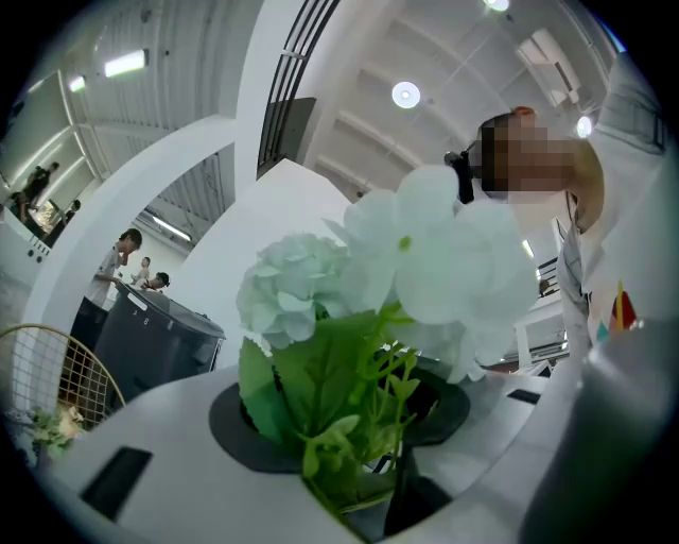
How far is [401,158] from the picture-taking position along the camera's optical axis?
162.84 inches

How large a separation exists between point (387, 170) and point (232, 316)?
18.538 ft

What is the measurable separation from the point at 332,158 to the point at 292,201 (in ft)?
12.982

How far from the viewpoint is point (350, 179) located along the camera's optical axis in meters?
5.068

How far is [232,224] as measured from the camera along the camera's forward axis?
156.2 cm

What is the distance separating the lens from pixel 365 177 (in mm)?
5034

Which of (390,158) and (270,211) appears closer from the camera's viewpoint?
(270,211)

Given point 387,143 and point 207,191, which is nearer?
point 207,191

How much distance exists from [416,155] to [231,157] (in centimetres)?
494.6

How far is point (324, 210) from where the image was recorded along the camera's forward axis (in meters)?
2.242

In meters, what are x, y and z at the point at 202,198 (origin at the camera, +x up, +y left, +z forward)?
(1.266, 2.276, 2.050)

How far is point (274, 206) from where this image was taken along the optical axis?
1.894 m

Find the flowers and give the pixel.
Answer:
(424,267)

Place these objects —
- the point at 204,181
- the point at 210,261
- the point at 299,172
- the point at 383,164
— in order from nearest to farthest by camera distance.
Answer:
1. the point at 210,261
2. the point at 204,181
3. the point at 299,172
4. the point at 383,164

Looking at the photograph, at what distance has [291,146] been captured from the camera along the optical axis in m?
4.101

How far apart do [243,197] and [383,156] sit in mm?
4505

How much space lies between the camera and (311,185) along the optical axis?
2369 mm

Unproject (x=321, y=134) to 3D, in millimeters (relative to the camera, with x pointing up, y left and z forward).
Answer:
(3731, 444, 3480)
